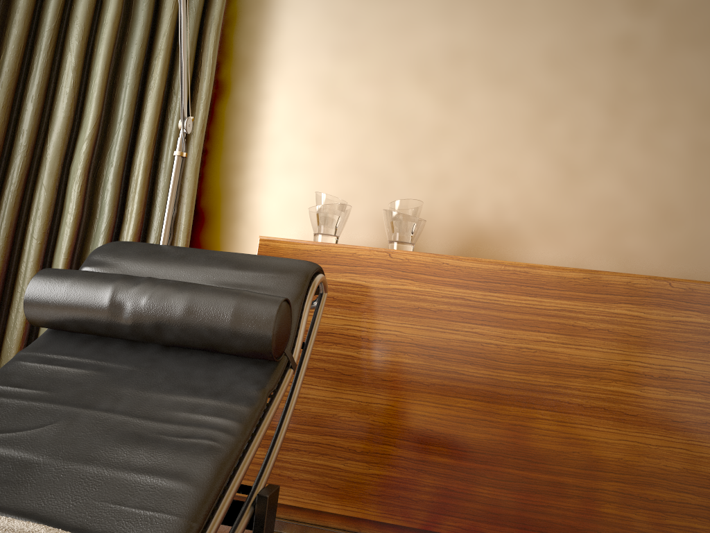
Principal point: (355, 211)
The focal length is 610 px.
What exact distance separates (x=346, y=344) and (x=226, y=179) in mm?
990

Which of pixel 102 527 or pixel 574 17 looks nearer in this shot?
pixel 102 527

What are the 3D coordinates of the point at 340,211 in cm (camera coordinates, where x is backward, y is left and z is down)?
(-212, 5, 0)

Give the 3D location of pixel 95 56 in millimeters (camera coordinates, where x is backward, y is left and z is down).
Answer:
(-2210, 937, -558)

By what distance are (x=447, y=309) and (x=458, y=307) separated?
0.03 metres

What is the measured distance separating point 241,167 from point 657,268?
1.66 meters

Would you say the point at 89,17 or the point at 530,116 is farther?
the point at 530,116

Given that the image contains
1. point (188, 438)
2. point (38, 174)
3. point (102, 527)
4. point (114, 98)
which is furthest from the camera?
point (114, 98)

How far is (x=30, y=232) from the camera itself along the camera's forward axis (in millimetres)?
2074

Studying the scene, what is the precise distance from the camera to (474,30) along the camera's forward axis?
251 cm

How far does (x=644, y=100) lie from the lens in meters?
2.35

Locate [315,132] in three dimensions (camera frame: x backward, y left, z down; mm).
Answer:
(-2540, 162, -325)

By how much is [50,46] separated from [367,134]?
47.1 inches

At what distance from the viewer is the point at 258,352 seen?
121cm

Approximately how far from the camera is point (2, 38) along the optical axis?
81.2 inches

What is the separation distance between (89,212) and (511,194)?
1.56 meters

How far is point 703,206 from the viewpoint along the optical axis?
7.36 feet

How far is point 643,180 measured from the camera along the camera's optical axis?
2.30 m

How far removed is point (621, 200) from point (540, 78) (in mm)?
569

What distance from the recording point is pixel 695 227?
7.33ft

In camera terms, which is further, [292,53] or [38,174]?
[292,53]

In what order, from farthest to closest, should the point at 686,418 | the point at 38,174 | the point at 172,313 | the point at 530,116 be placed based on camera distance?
the point at 530,116 > the point at 38,174 > the point at 686,418 > the point at 172,313

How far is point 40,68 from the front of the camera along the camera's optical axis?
209cm
